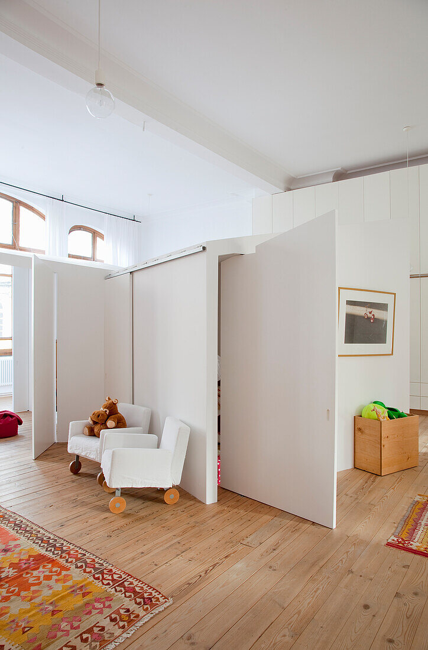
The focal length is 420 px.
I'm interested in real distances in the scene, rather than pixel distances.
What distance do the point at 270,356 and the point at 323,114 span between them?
356 centimetres

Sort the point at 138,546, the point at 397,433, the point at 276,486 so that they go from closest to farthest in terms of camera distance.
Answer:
the point at 138,546
the point at 276,486
the point at 397,433

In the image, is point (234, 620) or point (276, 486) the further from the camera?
point (276, 486)

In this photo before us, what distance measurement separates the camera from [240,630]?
2.06m

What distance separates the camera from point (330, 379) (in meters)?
3.05

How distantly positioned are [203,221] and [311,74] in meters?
4.71

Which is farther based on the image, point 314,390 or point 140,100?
point 140,100

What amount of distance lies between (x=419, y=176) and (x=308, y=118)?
7.18 ft

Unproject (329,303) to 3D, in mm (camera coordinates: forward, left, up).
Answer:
(3070, -841, 157)

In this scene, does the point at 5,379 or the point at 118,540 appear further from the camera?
the point at 5,379

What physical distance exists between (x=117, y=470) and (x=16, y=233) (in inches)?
240

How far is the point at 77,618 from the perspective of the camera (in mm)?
2145

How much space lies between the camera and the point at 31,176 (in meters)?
7.40

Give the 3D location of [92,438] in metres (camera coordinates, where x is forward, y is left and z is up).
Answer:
(4.23, 1.22, -1.13)

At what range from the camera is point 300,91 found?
4805mm

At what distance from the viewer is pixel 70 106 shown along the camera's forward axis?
513 cm

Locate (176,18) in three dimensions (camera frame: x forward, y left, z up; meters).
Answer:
(3.63, 0.32, 2.64)

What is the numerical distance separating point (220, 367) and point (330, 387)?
50.1 inches

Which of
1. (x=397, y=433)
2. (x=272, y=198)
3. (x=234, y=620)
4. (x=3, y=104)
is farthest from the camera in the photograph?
(x=272, y=198)

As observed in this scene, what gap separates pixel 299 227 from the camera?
336 centimetres

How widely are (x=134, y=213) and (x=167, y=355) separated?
6.32 m

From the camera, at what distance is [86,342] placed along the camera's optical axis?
5887mm

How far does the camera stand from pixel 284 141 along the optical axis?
20.1 feet
